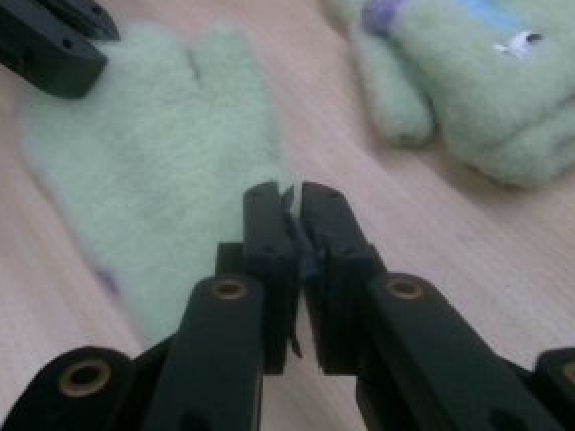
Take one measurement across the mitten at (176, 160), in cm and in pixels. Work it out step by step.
Real span: about 7.9 cm
Edges: (68, 228), (270, 103)
Span in pixels = sqrt((270 - 68)^2 + (228 - 103)^2) = 238 px
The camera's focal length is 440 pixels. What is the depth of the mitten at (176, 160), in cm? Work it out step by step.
Depth = focal length * real span / span in pixels = 440 * 7.9 / 238 = 14.6 cm
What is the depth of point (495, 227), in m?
0.131
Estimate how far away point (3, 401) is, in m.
0.134
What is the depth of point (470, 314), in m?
0.123
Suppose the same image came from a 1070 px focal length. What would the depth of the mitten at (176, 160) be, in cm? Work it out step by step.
Depth = focal length * real span / span in pixels = 1070 * 7.9 / 238 = 35.5 cm
